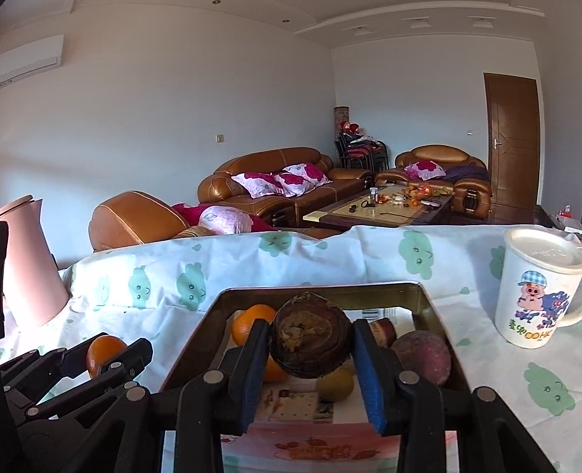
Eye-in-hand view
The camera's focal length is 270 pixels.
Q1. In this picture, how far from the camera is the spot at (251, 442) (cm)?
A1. 12 centimeters

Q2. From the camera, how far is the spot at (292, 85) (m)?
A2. 3.49 meters

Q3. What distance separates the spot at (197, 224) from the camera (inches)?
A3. 57 inches

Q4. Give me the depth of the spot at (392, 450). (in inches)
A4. 4 inches

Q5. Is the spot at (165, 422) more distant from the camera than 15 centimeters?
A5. no

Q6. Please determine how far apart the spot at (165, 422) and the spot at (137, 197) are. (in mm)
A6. 1470 millimeters

